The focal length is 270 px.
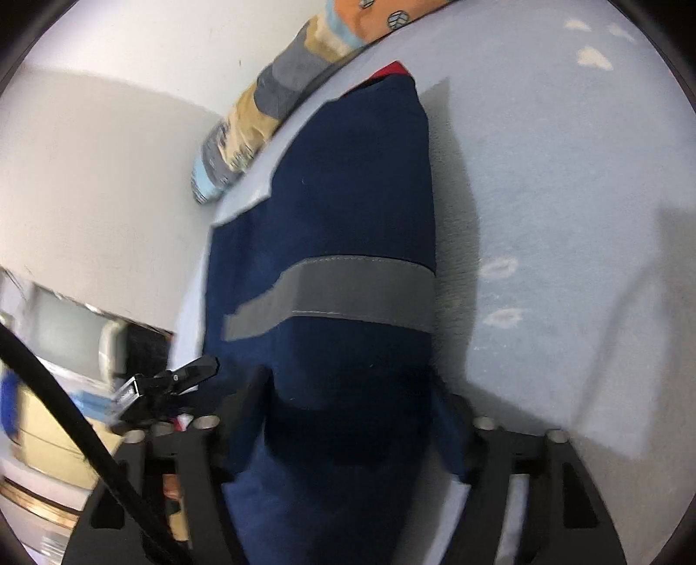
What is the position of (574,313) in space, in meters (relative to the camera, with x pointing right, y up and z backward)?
(0.086, -0.006, -0.072)

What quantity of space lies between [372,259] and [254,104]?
0.674 meters

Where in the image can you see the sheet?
(565, 173)

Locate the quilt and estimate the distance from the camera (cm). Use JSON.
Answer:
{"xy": [270, 95], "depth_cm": 47.5}

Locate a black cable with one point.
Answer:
(57,391)

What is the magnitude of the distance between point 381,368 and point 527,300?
0.215 feet

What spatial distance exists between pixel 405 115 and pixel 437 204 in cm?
6.2

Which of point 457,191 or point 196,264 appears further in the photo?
point 196,264

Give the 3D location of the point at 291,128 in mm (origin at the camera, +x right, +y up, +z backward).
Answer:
(-118, 379, -501)

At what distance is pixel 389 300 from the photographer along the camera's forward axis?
10.5 cm

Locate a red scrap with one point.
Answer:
(393, 70)

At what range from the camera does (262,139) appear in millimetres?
633

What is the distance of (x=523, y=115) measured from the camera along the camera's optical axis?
0.336 ft

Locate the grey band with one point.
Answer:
(348,296)

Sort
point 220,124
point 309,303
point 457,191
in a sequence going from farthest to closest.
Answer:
point 220,124, point 457,191, point 309,303

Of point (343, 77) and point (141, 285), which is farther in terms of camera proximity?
point (141, 285)

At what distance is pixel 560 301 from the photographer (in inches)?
3.07

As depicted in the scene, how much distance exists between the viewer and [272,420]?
0.335ft

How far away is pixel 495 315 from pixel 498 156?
0.293 feet

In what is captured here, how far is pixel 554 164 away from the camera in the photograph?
3.40 inches

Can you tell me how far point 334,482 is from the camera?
8.6cm

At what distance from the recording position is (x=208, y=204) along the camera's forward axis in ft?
3.331
